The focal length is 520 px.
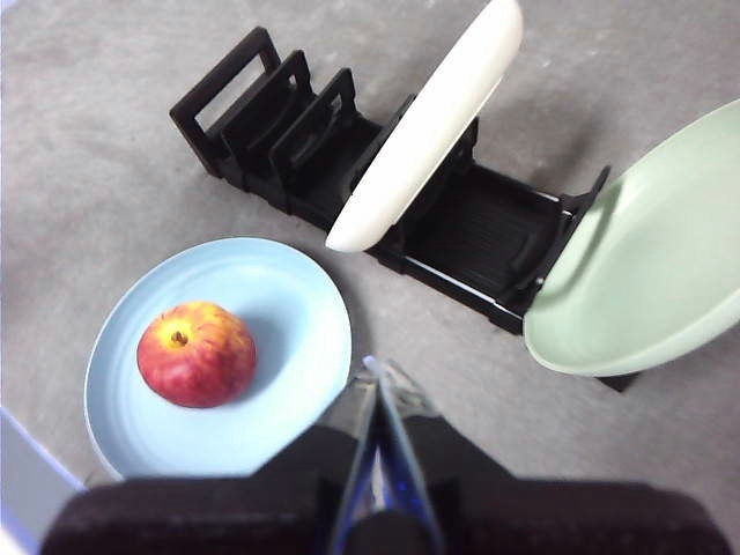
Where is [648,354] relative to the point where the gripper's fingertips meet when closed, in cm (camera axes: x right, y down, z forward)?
(11.9, 0.9, 9.9)

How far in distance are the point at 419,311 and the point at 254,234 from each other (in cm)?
16.4

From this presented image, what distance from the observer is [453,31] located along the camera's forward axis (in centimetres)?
54.1

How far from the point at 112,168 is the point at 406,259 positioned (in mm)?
321

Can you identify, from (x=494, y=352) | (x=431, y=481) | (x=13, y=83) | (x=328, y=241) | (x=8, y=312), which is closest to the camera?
(x=431, y=481)

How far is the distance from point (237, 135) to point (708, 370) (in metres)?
0.393

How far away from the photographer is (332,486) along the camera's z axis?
70 millimetres

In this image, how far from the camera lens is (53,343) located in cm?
43.3

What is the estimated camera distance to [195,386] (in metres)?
0.337

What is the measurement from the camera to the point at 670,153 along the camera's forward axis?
359 millimetres

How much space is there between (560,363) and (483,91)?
0.154 metres

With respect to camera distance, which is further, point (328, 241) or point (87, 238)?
point (87, 238)

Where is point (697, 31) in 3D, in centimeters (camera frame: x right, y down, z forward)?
(30.1, -23.1, 49.3)

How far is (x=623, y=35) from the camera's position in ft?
1.654

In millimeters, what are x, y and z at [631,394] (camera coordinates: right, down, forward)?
(169, 80, 351)

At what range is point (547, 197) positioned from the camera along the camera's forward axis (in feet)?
1.342

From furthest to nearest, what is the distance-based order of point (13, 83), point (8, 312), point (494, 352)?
1. point (13, 83)
2. point (8, 312)
3. point (494, 352)

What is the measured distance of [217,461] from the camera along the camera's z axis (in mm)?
365

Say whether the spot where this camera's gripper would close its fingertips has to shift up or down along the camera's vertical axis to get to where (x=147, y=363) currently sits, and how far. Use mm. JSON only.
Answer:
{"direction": "down", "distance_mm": 31}

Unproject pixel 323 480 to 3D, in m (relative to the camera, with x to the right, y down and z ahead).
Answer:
(-0.007, 0.025, 0.064)

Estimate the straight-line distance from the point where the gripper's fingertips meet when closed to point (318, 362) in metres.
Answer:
0.259

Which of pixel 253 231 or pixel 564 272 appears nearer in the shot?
pixel 564 272

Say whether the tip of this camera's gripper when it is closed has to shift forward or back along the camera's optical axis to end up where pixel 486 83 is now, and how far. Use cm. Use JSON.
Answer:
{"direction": "forward", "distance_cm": 14.1}

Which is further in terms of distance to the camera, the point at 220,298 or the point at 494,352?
the point at 220,298

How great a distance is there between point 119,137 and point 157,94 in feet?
0.209

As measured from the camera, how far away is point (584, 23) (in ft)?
1.703

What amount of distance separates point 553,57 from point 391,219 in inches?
12.15
